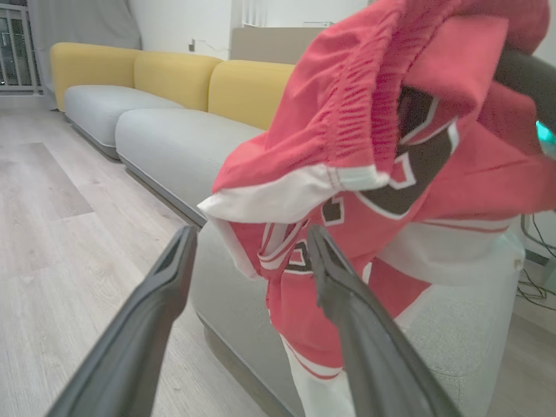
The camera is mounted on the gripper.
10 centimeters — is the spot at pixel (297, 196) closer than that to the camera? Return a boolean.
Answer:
False
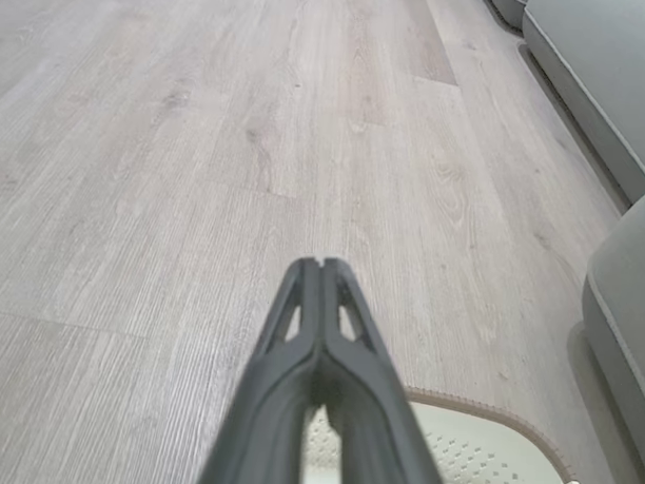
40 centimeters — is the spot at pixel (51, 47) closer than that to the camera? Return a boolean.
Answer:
False
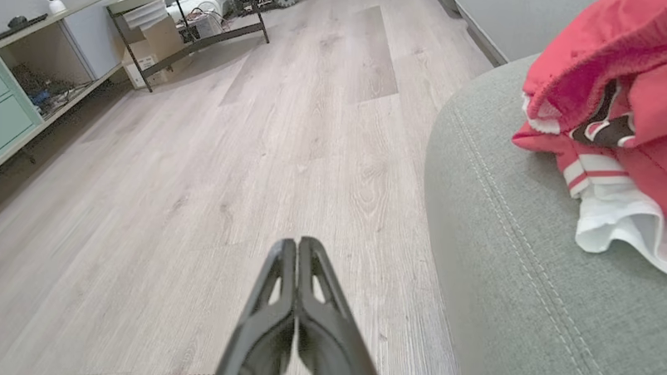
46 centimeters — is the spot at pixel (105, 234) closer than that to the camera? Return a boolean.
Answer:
False
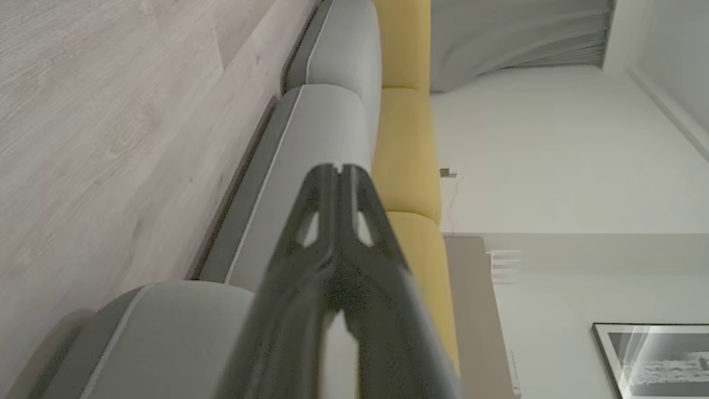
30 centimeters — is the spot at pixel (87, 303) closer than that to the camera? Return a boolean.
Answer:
False
